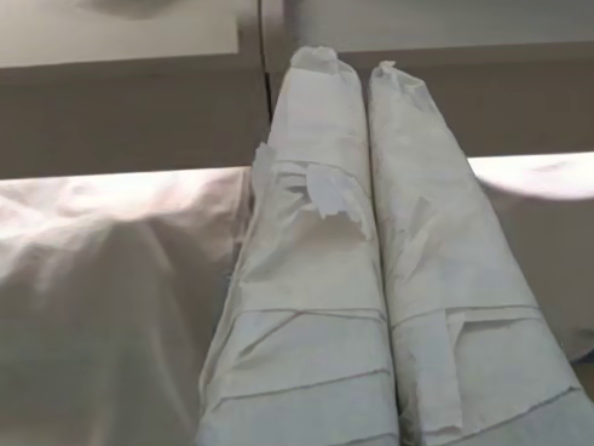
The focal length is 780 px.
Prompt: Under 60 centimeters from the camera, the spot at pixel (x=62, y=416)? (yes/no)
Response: No

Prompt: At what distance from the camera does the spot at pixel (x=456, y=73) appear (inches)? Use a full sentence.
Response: The distance between the lens and the spot at pixel (x=456, y=73) is 20.4 inches.

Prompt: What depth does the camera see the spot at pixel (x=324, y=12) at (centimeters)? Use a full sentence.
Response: Relative to the camera, the spot at pixel (x=324, y=12) sits at a depth of 53.8 centimeters.

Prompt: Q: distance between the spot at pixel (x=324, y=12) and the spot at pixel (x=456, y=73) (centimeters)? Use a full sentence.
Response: The direct distance between the spot at pixel (x=324, y=12) and the spot at pixel (x=456, y=73) works out to 10.1 centimeters.

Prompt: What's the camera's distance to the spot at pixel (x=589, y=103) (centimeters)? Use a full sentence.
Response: From where the picture was taken, the spot at pixel (x=589, y=103) is about 53.9 centimeters away.

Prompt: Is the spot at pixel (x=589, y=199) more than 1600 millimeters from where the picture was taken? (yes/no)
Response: No

